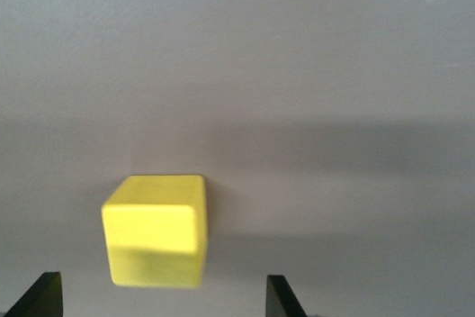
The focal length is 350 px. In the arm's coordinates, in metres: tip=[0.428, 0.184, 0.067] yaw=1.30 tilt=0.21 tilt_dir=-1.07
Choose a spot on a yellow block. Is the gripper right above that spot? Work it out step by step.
Yellow block: at (157, 231)
Spot straight below the gripper: (171, 269)
Error right in the image ≈ -0.007 m
Error up in the image ≈ 0.020 m
Image right, in the arm's axes = (cos(yaw), sin(yaw)) = (cos(1.30), sin(1.30)) = (0.267, 0.964)
Image up, in the arm's axes = (-sin(yaw), cos(yaw)) = (-0.964, 0.267)
Move = error right × image right + error up × image up = -0.007 × (0.267, 0.964) + 0.020 × (-0.964, 0.267) = (-0.021, -0.001) m
Goal = tip + move = (0.428, 0.184) + (-0.021, -0.001) = (0.407, 0.183) m
Length of the move = √((-0.021)² + (-0.001)²) = 0.021 m
Lined up (within 0.02 m)? 0.021 ≥ 0.02, so no
